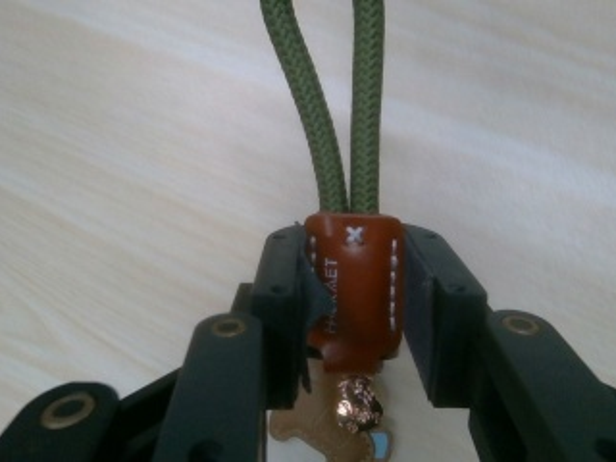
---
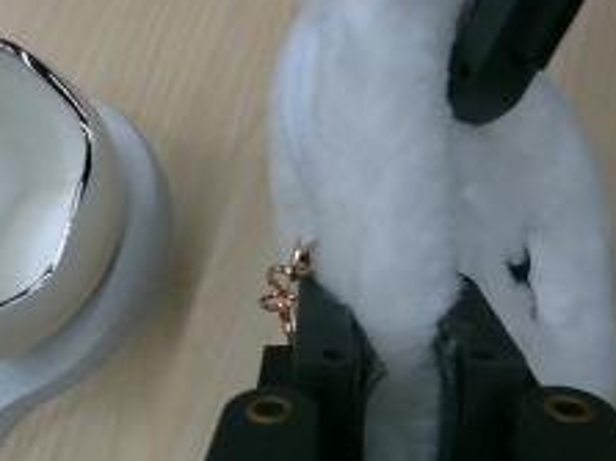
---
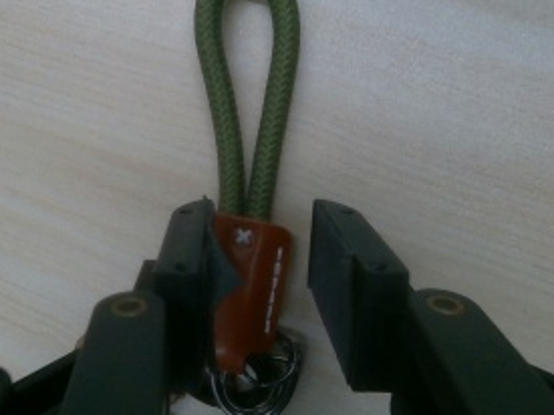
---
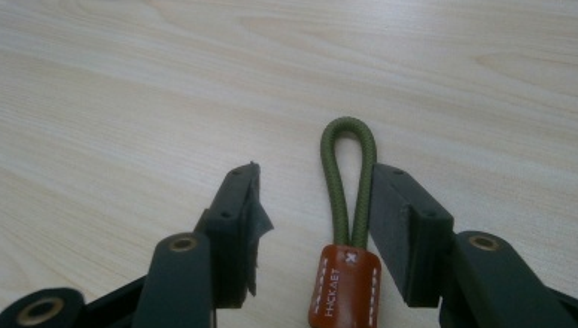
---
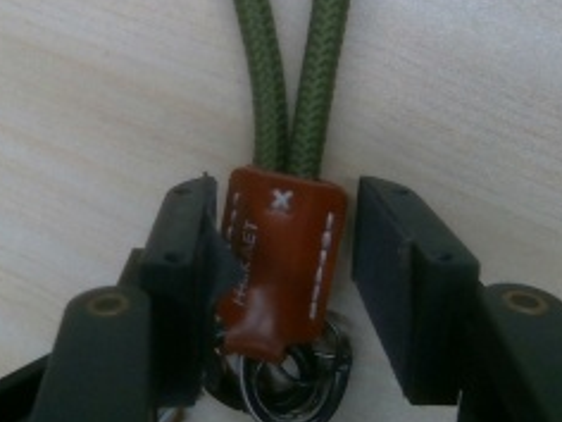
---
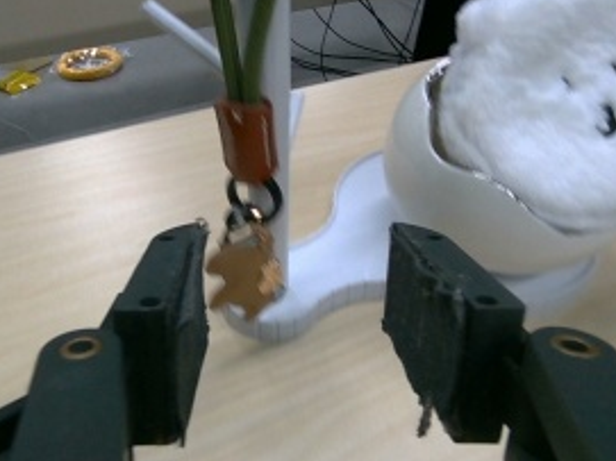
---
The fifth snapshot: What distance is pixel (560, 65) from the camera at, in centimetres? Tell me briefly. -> Looks like 11.5 cm.
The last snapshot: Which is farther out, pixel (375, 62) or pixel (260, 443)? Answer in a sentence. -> The farther one is pixel (375, 62).
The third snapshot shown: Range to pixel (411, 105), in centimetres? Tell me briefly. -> 12.6 cm from the camera.
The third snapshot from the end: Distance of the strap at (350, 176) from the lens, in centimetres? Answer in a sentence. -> Its depth is about 16.3 cm.
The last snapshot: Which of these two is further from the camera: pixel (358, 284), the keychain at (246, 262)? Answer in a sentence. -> Pixel (358, 284) is the more distant one.
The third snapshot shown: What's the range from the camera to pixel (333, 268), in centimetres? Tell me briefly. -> Somewhere near 8.6 cm.
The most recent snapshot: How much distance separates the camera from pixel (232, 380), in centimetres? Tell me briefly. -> Close to 24.6 cm.
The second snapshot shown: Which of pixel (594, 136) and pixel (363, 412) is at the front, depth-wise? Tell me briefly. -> Should be pixel (363, 412).
